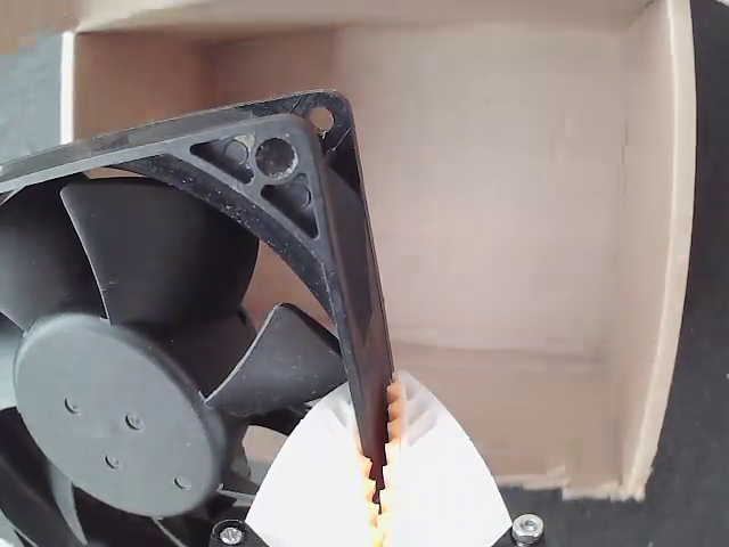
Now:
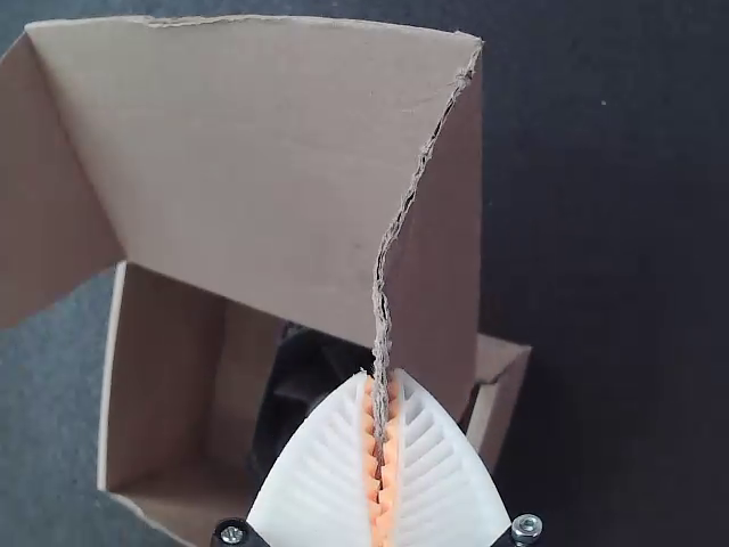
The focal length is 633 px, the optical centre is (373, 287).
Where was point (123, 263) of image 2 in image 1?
[68, 35]
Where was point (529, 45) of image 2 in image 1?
out of view
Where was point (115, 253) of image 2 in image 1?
[56, 19]
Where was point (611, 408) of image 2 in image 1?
out of view
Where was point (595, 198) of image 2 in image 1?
out of view
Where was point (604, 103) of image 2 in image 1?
out of view
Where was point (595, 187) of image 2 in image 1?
out of view
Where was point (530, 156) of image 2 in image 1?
out of view
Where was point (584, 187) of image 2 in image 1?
out of view
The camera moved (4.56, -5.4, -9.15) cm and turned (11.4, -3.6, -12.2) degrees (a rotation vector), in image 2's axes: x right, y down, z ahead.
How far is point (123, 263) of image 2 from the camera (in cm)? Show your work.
Match in image 1: (68, 35)
Lens distortion: too large to triangulate
Depth by eye ≈ 27.6 cm
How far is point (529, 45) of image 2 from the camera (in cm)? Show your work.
Match in image 1: out of view, so can't triangulate
Depth by eye ≈ 29.0 cm
